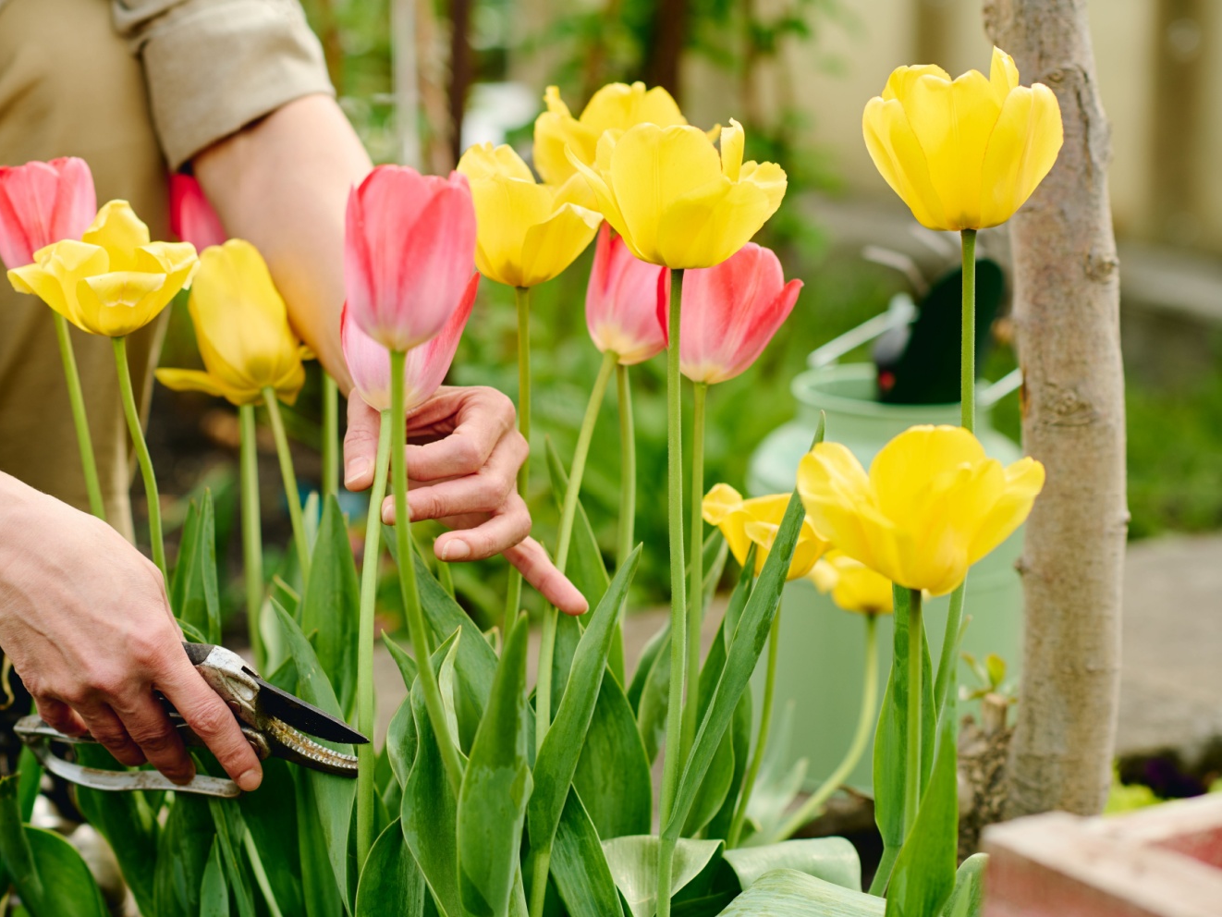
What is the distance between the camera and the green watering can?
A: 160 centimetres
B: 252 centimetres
A
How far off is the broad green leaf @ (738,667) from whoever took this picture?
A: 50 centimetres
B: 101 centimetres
B
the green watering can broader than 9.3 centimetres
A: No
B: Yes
B
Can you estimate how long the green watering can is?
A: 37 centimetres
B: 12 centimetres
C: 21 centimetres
A
